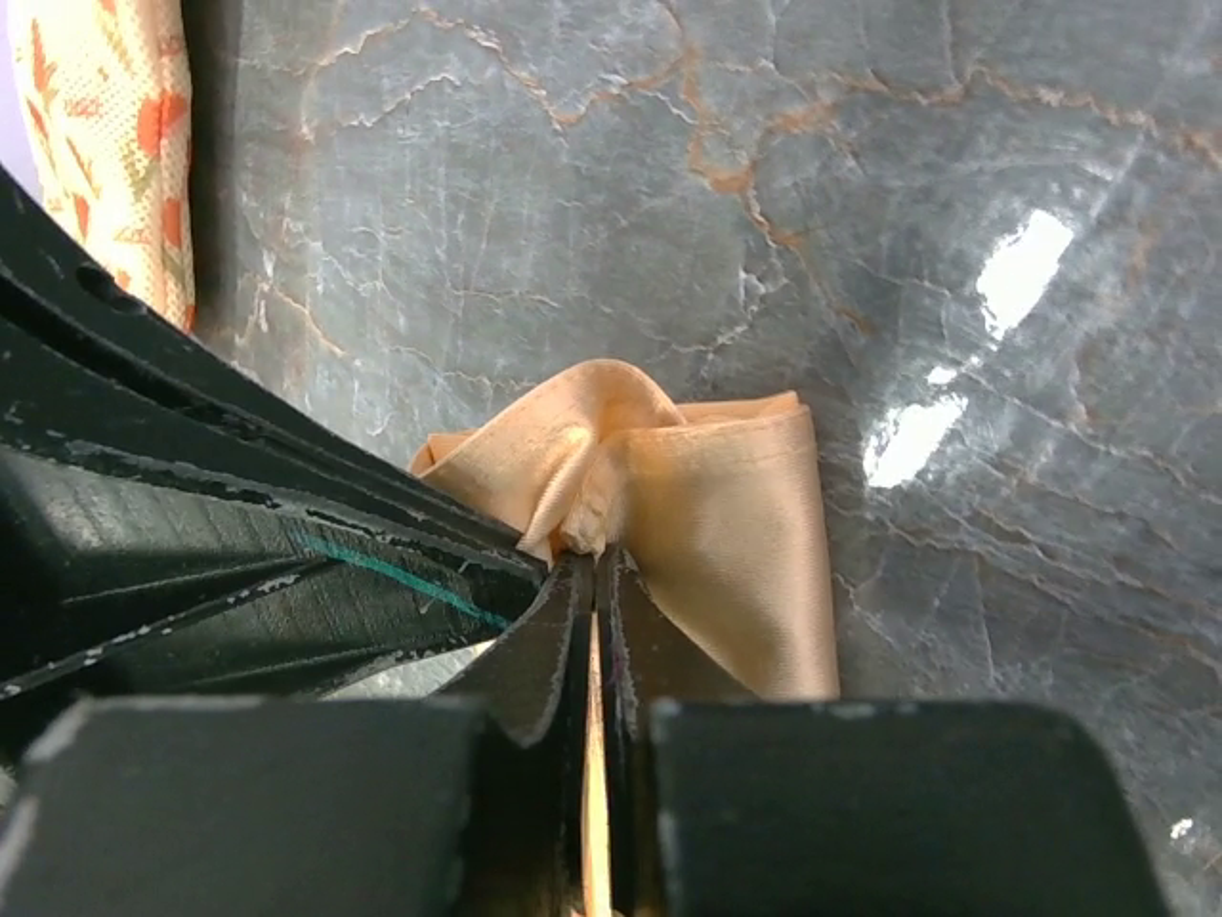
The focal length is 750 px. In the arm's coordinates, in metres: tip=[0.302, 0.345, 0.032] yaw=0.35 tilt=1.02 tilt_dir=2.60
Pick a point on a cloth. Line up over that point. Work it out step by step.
Cloth: pixel (592, 463)
Going straight down, the gripper lands at: (597, 564)
Gap right in the image: about 0.010 m
Gap up in the image: about 0.022 m
Image right, in the arm's axes = (cos(yaw), sin(yaw)) = (cos(0.35), sin(0.35)) = (0.939, 0.343)
Image up, in the arm's axes = (-sin(yaw), cos(yaw)) = (-0.343, 0.939)
Move = gap right * image right + gap up * image up = 0.010 * (0.939, 0.343) + 0.022 * (-0.343, 0.939) = (0.002, 0.024) m
Target = tip + move = (0.302, 0.345) + (0.002, 0.024) = (0.304, 0.369) m
Distance to move = sqrt(0.002^2 + 0.024^2) = 0.024 m
Lined up before moving (within 0.02 m)? 0.024 >= 0.02, so no
